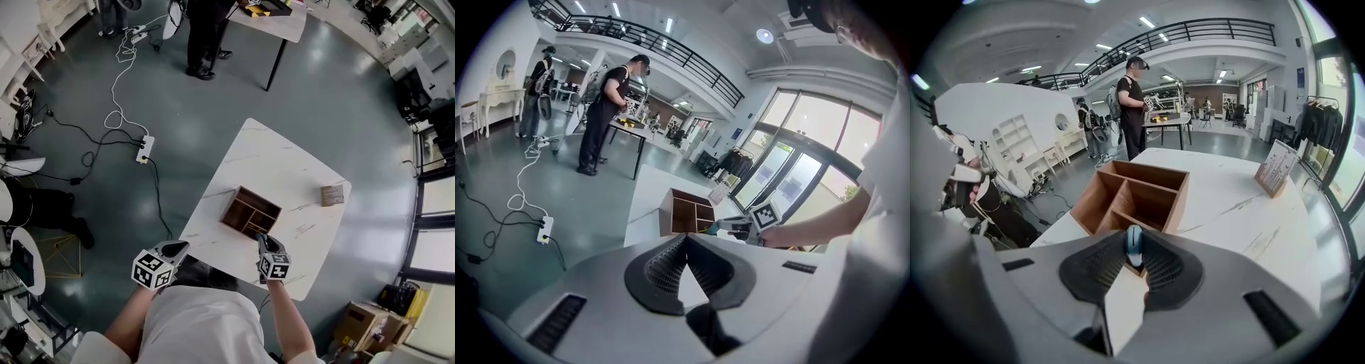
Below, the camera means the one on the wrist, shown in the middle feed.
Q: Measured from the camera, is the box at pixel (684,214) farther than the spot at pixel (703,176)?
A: No
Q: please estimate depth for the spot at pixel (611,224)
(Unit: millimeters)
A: 958 mm
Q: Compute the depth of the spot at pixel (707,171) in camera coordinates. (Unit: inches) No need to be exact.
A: 154 in
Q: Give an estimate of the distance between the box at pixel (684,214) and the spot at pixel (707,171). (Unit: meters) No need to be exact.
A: 3.64 m
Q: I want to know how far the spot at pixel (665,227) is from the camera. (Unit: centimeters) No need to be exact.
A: 33 cm
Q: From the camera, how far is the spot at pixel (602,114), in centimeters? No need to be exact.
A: 84 cm
